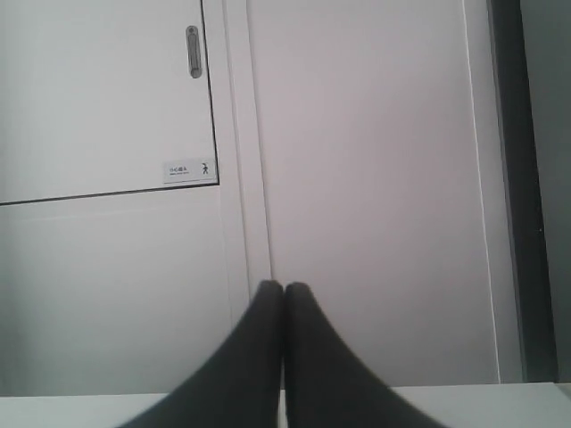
<question>I'd like to know the distance between pixel column 212, row 140 and the small handle at pixel column 194, row 53.</question>
<answer>20.7 cm</answer>
<question>What distance is the small handle at pixel column 194, row 53 from the camera at?</question>
<answer>102.1 cm</answer>
<question>I'd like the distance from the camera to pixel column 543, row 230.</question>
<answer>86.2 cm</answer>
<question>Could you estimate how far pixel column 339, row 198 is from the camera?</question>
<answer>94.5 cm</answer>
